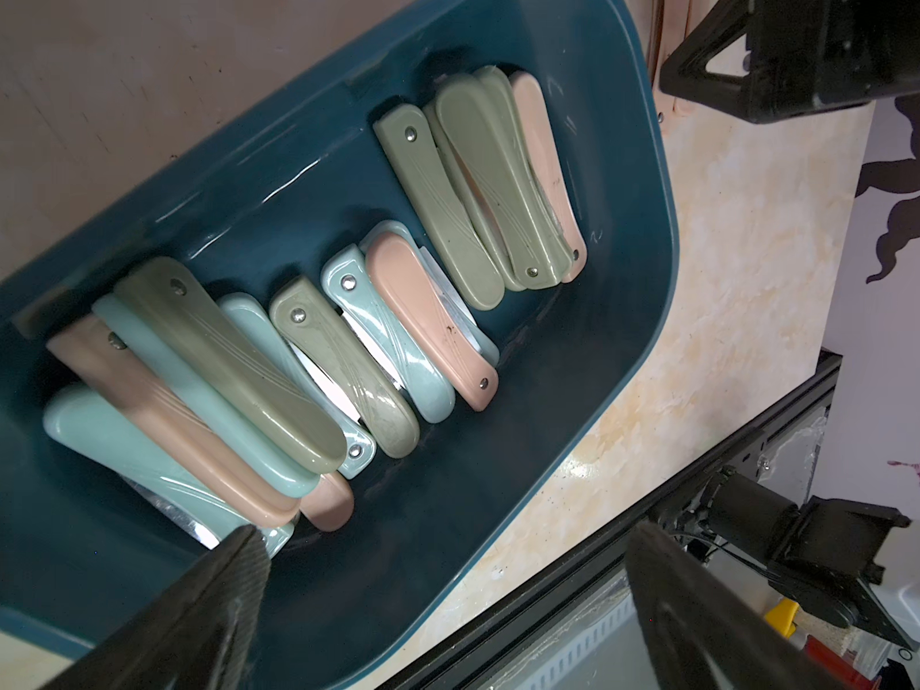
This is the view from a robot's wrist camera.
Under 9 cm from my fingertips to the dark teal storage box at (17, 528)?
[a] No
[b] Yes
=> [a] No
